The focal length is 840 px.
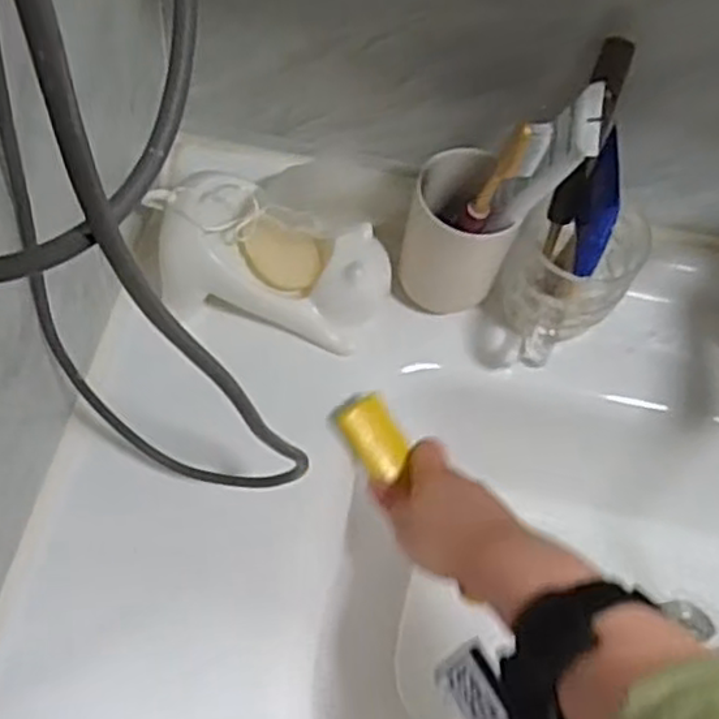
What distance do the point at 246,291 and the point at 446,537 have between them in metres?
0.21

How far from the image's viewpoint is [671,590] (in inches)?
26.54

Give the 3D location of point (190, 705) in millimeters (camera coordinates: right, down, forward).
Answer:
(-96, 197, 462)

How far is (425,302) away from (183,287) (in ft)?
0.55

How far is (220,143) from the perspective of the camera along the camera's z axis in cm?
62.8

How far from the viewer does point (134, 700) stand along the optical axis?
457mm

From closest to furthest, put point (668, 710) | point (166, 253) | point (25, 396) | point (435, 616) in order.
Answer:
1. point (668, 710)
2. point (25, 396)
3. point (166, 253)
4. point (435, 616)

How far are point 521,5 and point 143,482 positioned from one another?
1.191 ft

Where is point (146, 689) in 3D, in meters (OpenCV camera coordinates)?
(-0.121, 0.188, 0.461)

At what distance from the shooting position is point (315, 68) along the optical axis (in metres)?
0.56

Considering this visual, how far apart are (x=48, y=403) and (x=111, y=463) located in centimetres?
6.1

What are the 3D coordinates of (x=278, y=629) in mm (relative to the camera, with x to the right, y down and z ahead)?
(-49, 162, 492)

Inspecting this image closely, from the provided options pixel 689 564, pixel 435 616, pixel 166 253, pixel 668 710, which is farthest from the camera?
pixel 689 564

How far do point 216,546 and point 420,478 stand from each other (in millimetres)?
133

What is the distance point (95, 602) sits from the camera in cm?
47.5

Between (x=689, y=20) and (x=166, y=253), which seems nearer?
(x=689, y=20)

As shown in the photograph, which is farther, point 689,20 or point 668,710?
point 689,20

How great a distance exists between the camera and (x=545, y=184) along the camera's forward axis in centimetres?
49.8

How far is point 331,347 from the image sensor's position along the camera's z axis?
0.58 meters

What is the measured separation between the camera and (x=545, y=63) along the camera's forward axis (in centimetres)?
52.8

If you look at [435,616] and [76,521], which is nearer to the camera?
[76,521]

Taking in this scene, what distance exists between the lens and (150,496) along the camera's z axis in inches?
20.05

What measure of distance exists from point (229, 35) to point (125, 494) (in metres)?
0.30
